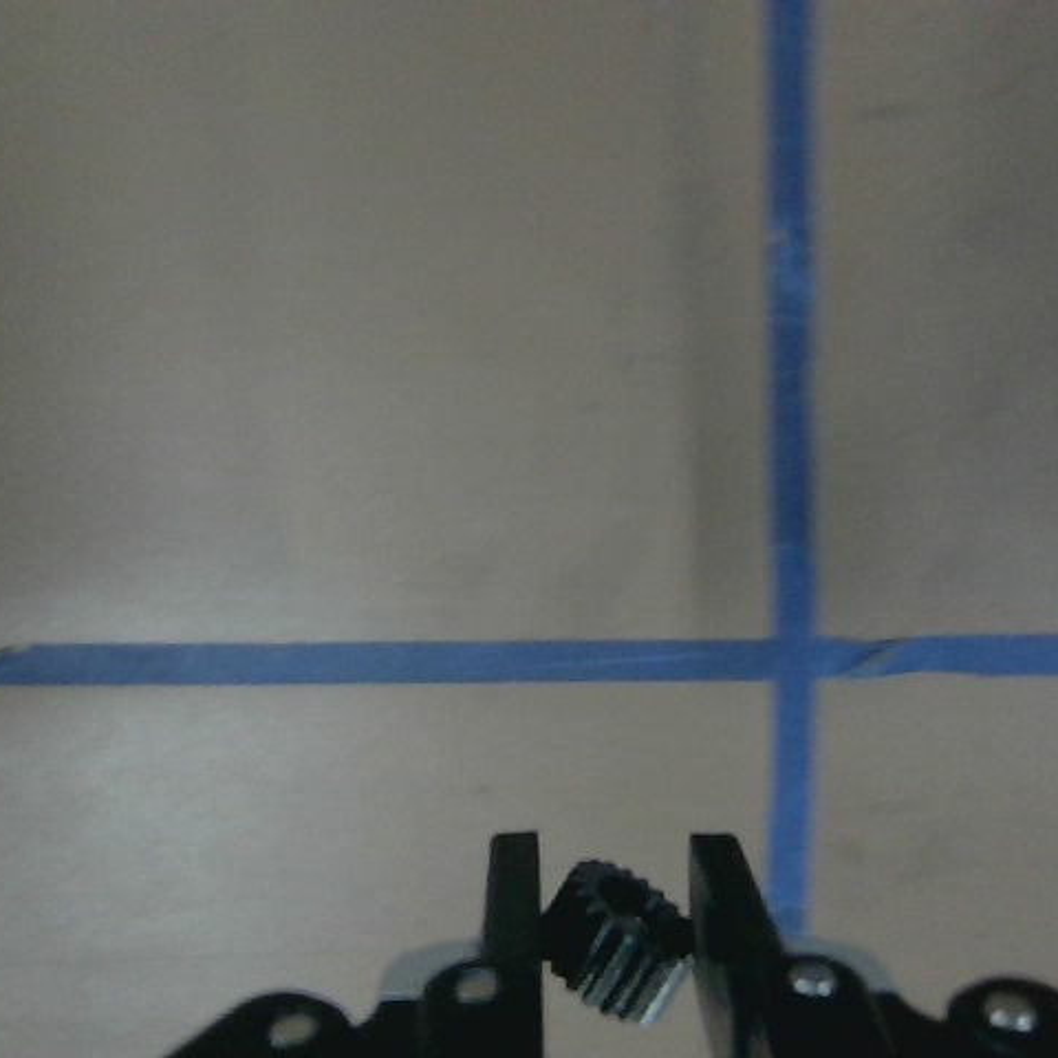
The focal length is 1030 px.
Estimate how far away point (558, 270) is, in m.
0.214
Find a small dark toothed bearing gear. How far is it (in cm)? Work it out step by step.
Position in the image: (618, 942)
Opposite edges: (582, 995), (650, 887)
Apparent size = sqrt((650 - 582)**2 + (995 - 887)**2) = 128 px
True size ~ 1.7 cm
Depth = focal length * true size / apparent size = 1030 * 1.7 / 128 = 13.7 cm
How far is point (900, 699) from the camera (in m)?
0.231
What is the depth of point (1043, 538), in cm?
22.5
